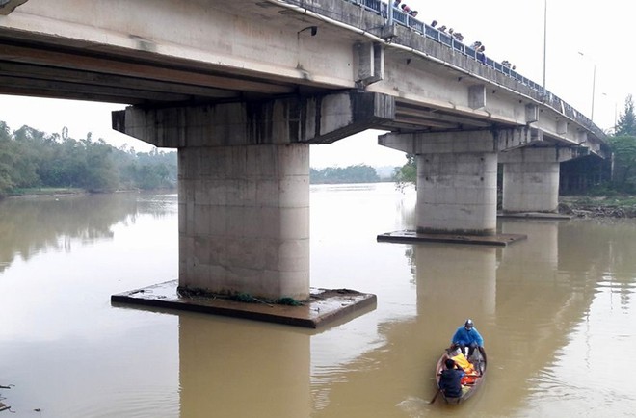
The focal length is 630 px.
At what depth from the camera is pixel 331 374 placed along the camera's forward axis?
39.0ft

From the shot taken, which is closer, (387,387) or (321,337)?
(387,387)

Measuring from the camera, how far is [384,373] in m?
11.8

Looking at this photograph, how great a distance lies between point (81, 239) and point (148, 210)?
27.4 meters

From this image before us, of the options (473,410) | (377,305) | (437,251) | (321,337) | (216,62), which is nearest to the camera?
(473,410)

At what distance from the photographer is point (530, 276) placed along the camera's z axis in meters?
22.6

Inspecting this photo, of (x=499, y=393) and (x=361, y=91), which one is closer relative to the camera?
(x=499, y=393)

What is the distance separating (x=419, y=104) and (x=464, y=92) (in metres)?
4.45

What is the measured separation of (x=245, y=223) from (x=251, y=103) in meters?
3.21

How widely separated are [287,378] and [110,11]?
7.04 m

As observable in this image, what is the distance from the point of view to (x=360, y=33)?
49.4 feet

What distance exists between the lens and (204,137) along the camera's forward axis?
17.5 m

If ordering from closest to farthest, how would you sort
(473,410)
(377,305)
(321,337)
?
(473,410)
(321,337)
(377,305)

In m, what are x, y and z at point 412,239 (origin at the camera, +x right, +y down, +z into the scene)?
(4.81, 1.54, 31.84)

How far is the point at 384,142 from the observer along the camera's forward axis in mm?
35406

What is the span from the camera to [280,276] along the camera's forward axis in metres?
16.3

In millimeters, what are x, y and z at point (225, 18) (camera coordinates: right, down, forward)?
(-1802, -3728, 12312)

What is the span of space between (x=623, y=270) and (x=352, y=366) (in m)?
16.5

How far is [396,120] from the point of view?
26.6 meters

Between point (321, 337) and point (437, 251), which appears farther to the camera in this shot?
point (437, 251)

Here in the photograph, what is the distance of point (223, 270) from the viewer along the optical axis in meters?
17.3

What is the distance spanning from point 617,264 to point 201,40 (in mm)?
20924

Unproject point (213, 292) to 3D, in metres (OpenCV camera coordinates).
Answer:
(-2.91, 2.32, 17.50)
